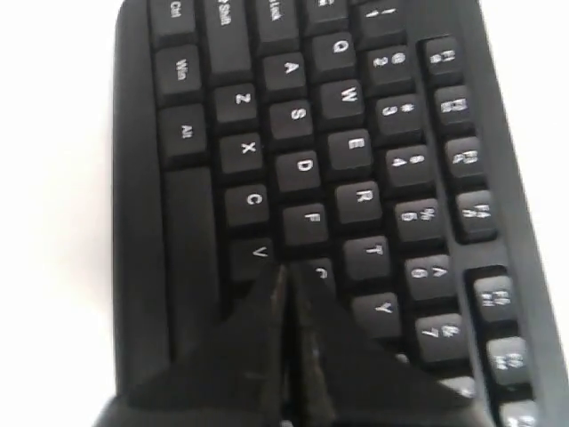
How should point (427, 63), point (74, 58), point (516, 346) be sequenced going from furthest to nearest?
1. point (74, 58)
2. point (427, 63)
3. point (516, 346)

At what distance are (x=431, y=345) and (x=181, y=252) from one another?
8.7 cm

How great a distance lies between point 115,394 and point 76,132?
3.90 inches

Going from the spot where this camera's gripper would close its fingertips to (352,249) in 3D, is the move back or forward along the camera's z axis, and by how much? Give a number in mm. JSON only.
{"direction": "forward", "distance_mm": 26}

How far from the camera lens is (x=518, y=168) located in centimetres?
15.2

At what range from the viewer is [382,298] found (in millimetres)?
143

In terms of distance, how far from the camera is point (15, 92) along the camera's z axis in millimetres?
178

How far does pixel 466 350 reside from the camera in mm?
139

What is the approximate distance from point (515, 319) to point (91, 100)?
173mm

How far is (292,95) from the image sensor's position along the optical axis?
0.524 ft

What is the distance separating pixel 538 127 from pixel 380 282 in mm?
89

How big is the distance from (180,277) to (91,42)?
0.350 feet

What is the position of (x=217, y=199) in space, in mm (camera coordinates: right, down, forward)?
(-23, 1, 153)

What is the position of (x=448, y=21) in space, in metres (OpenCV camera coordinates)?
(0.061, -0.065, 0.164)

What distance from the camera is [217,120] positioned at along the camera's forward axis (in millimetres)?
158

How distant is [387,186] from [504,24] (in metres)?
0.088

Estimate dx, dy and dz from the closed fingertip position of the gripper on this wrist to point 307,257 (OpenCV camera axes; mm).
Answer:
(6, -13, 27)

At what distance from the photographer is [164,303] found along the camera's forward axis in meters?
0.148

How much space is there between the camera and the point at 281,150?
15.6 cm

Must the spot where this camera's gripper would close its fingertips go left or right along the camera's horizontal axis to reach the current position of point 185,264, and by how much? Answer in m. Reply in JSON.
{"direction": "left", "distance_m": 0.035}

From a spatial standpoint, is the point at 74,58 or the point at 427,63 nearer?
the point at 427,63

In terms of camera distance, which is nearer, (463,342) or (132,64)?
(463,342)

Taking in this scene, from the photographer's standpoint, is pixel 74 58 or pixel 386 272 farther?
pixel 74 58

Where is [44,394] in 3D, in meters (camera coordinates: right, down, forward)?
(-0.084, 0.070, 0.155)

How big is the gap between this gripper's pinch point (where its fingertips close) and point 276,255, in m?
0.031

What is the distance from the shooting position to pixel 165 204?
15.5cm

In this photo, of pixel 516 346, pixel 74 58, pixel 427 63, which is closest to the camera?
pixel 516 346
